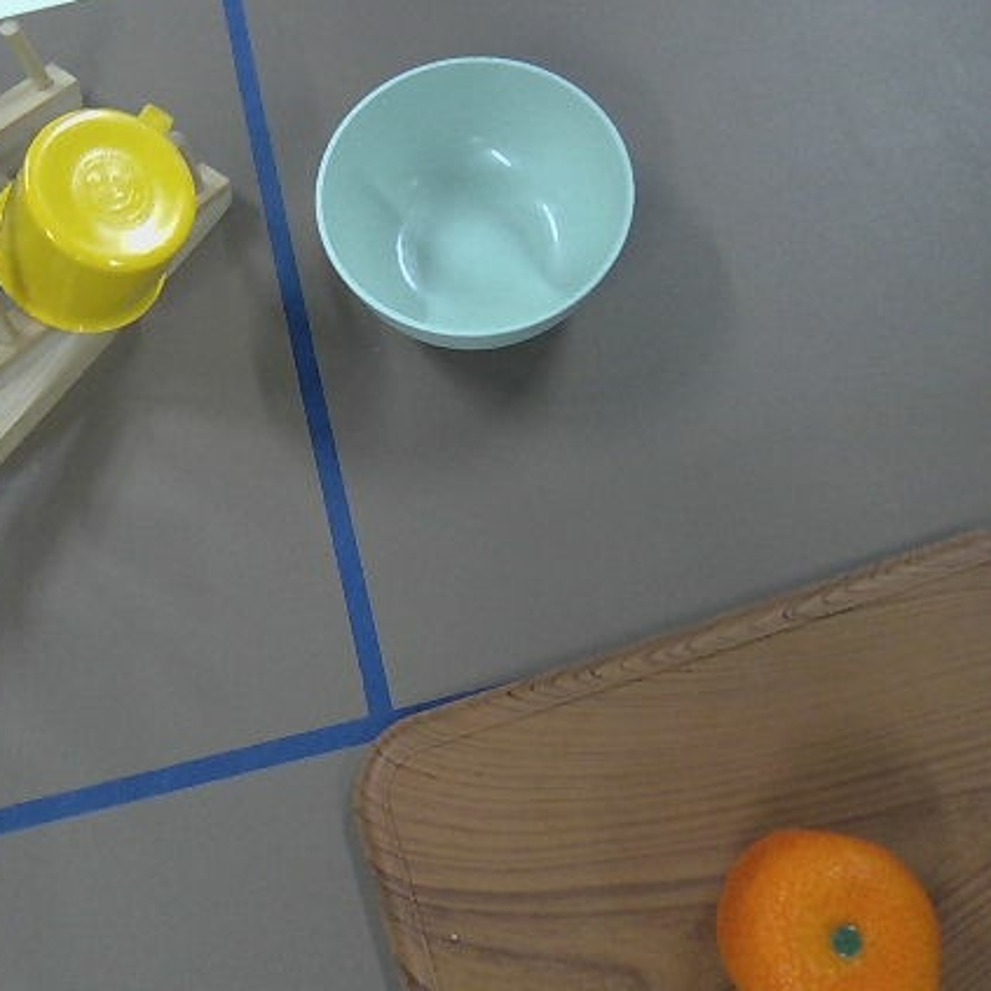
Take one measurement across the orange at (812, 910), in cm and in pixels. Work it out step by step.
Actual size: about 6.9 cm
Opposite edges: (718, 910), (933, 910)
Size in pixels = 933 - 718 = 215 px
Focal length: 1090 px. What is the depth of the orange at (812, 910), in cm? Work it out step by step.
Distance from the camera = focal length * actual size / size in pixels = 1090 * 6.9 / 215 = 35.0 cm
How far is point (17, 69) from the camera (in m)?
0.57
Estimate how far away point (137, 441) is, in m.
0.50
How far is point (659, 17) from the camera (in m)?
0.56
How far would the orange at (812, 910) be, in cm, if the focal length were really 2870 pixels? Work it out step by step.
Distance from the camera = focal length * actual size / size in pixels = 2870 * 6.9 / 215 = 92.1 cm
